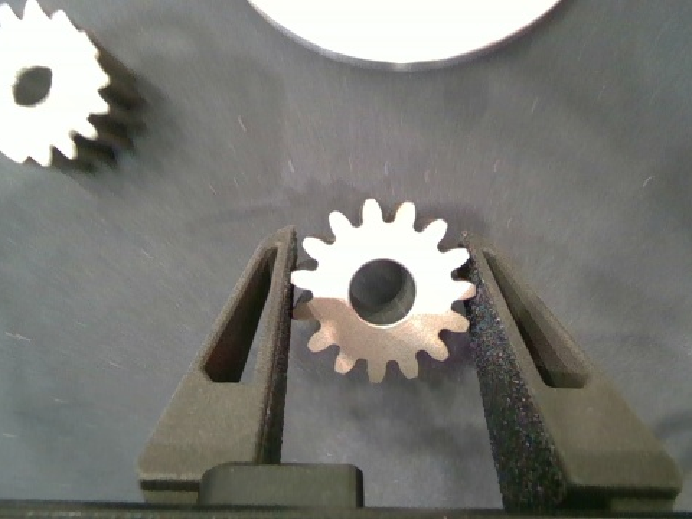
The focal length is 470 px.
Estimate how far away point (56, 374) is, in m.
0.158
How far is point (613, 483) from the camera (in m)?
0.063
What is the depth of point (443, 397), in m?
0.156
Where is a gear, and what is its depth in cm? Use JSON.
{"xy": [381, 336], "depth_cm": 11.0}
